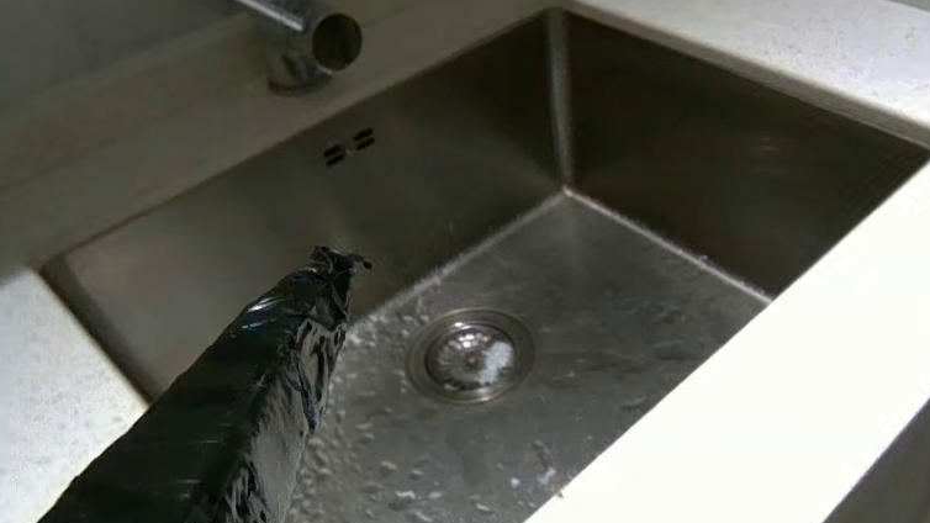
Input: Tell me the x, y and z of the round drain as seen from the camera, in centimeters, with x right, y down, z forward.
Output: -8.5, 0.0, 73.8
